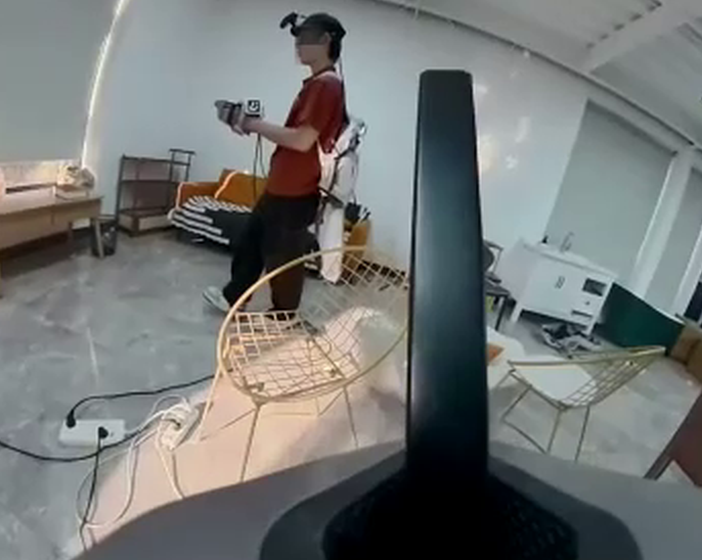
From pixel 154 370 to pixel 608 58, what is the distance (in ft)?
12.36

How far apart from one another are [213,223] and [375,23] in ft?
7.88

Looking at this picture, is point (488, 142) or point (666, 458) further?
point (488, 142)

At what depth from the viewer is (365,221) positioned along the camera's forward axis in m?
2.83

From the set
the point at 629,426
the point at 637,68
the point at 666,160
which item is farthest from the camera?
the point at 666,160

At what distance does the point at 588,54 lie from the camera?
77.54 inches

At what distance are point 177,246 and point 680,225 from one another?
5534mm

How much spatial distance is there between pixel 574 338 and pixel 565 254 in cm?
84.5

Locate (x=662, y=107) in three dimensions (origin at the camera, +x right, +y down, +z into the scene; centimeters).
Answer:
(313.8, -193.0, 194.0)

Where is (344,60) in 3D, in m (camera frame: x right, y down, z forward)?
(-0.159, -2.127, 2.697)

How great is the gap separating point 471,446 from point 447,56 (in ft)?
11.14

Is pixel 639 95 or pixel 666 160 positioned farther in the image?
pixel 666 160

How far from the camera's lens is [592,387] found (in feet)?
2.83

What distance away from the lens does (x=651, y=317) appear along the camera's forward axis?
217.1 centimetres

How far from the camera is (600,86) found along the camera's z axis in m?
2.22

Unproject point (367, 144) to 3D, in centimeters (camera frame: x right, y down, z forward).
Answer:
(11.9, -132.2, 289.2)

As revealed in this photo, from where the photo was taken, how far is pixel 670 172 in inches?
90.18

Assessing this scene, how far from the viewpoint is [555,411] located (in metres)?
1.39

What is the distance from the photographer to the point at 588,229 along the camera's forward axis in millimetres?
2680

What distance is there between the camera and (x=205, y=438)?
1.01 m

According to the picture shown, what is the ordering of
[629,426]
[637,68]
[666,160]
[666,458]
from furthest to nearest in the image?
[666,160] → [637,68] → [629,426] → [666,458]

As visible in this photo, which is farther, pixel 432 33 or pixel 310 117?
pixel 432 33

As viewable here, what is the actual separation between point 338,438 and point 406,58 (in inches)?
124.17
